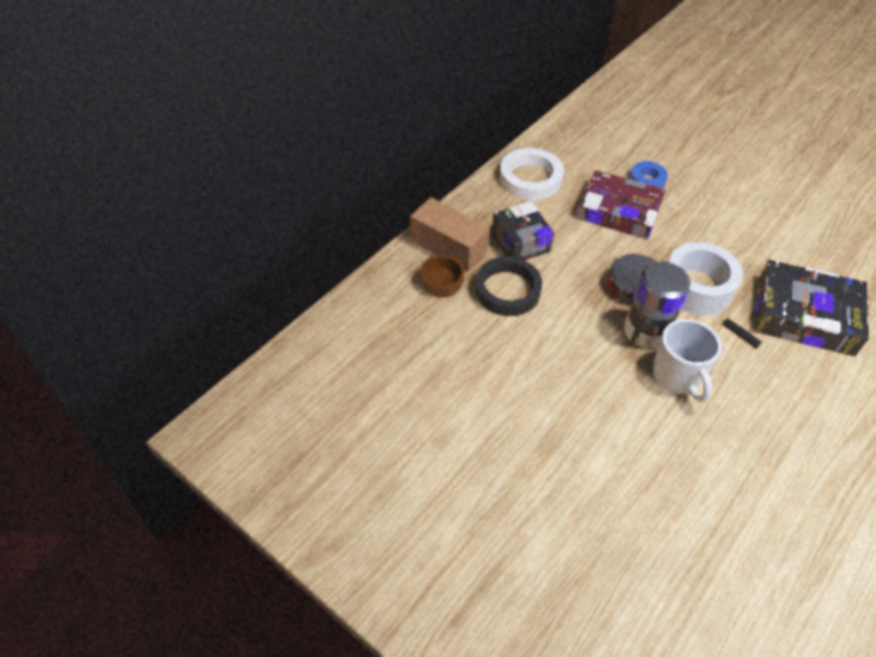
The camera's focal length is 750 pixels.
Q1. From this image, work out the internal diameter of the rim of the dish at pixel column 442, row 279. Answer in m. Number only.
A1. 0.059

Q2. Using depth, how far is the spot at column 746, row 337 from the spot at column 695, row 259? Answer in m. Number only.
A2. 0.149

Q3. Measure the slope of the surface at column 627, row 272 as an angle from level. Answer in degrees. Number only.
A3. 0

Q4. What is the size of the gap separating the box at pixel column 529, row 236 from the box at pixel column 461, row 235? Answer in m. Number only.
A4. 0.024

